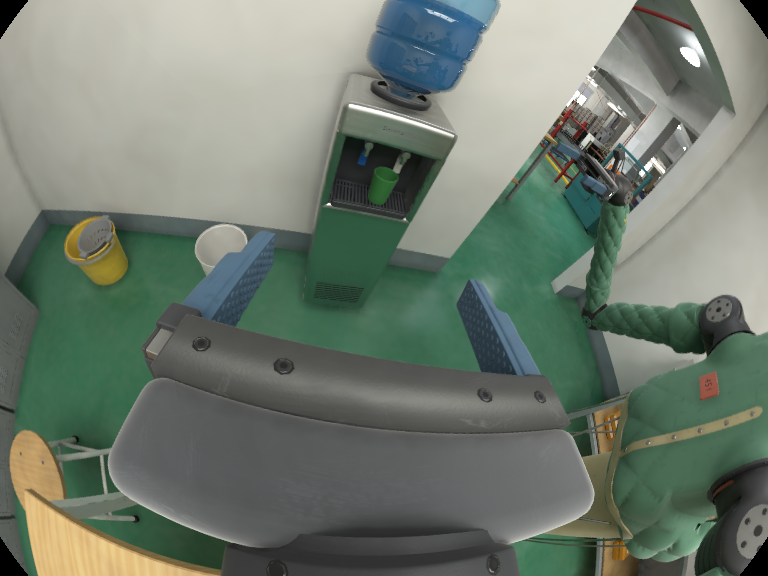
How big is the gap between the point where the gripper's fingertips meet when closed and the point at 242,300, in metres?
0.072

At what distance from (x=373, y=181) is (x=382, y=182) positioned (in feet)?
0.114

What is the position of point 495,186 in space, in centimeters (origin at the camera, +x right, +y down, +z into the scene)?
(51.5, -46.9, 114.5)

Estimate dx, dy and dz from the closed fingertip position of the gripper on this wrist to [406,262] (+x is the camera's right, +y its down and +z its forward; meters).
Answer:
(0.139, -0.140, 1.460)

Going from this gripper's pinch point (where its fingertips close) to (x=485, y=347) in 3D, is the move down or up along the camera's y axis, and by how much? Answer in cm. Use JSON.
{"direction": "down", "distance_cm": 3.8}

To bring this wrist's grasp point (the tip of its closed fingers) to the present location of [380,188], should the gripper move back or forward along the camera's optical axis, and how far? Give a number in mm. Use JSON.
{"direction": "forward", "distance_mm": 612}

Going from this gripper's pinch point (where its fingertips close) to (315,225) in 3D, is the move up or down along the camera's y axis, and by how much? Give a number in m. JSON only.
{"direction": "up", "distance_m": 0.198}

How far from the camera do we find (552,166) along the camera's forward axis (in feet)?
14.577

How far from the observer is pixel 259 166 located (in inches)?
38.88

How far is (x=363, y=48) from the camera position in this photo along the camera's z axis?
2.084 ft

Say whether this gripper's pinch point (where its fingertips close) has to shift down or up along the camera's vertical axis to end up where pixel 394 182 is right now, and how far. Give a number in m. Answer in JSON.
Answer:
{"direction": "up", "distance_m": 0.294}

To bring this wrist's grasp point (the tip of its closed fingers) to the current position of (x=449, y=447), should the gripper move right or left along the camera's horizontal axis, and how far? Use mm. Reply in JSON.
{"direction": "right", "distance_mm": 20}

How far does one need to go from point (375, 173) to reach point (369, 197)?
90mm

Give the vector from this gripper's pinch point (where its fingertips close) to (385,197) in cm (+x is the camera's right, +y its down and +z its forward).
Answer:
(1.1, -26.4, 65.0)

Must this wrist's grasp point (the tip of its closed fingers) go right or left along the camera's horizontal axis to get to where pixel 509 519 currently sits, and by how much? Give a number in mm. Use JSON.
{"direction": "right", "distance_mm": 31}

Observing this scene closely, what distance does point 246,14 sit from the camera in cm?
46.5

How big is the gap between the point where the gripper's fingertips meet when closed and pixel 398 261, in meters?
1.458

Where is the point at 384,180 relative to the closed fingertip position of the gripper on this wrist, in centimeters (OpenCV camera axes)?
(0.8, -29.3, 58.5)

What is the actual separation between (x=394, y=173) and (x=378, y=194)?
0.272ft

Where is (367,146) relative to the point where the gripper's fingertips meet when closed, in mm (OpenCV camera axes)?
(-38, -376, 532)
